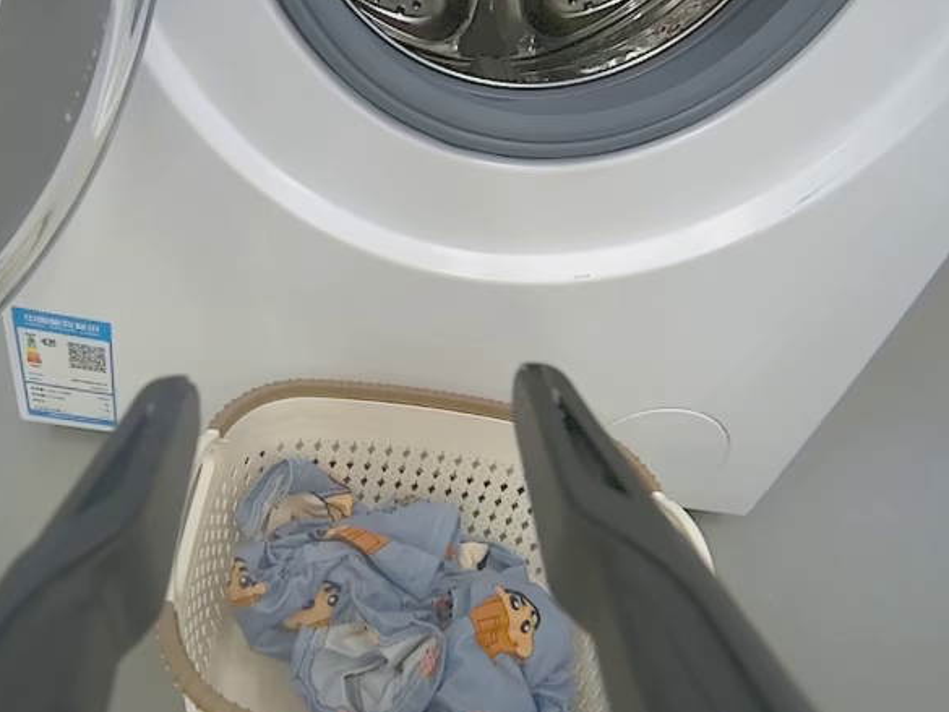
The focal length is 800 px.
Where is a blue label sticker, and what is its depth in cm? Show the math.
Pixel: (67, 365)
Edge pixels: (17, 371), (113, 364)
Size in pixels = √((113 - 17)² + (371 - 364)²) = 96 px
Real size ≈ 6.8 cm
Distance = focal length · real size / size in pixels = 800 · 6.8 / 96 = 56.7 cm
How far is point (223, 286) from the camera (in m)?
0.490
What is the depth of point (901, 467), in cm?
72.0
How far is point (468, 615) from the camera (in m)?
0.444
